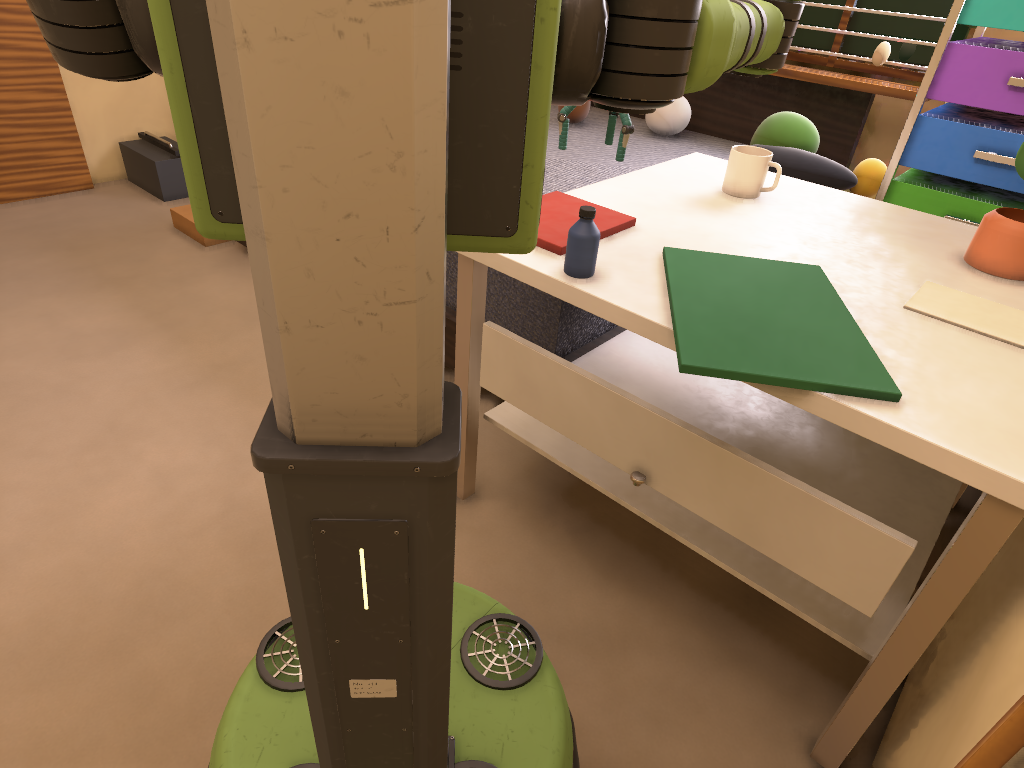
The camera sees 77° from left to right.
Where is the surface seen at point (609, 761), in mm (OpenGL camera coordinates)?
(176, -680, -1158)

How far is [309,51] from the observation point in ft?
1.10

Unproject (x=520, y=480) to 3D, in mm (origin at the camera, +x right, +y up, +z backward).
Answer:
(23, -263, -1748)

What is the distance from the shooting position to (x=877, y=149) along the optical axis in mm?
2952

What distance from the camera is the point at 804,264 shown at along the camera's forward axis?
123.3 centimetres

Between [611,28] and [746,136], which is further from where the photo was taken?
[746,136]

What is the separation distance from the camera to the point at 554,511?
166.1 centimetres

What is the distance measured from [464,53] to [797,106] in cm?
299.4

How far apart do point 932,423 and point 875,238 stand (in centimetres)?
73.9

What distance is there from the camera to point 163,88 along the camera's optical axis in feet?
11.23

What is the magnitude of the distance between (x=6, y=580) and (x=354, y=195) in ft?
4.91

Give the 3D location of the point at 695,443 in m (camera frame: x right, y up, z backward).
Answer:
(0.313, -0.101, -1.095)

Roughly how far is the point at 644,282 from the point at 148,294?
2079 millimetres

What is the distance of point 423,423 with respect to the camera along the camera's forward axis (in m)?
0.48

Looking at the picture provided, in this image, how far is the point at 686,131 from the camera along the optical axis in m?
3.27

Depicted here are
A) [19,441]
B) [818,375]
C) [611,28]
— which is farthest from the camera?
[19,441]

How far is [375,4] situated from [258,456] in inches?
12.13

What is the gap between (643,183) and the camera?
1644 mm

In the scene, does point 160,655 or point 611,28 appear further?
point 160,655

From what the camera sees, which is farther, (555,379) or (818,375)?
(555,379)

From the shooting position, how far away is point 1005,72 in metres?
1.54

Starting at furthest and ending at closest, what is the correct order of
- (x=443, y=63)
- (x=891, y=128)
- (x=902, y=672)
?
(x=891, y=128)
(x=902, y=672)
(x=443, y=63)

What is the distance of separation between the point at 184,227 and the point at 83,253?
41.2 cm
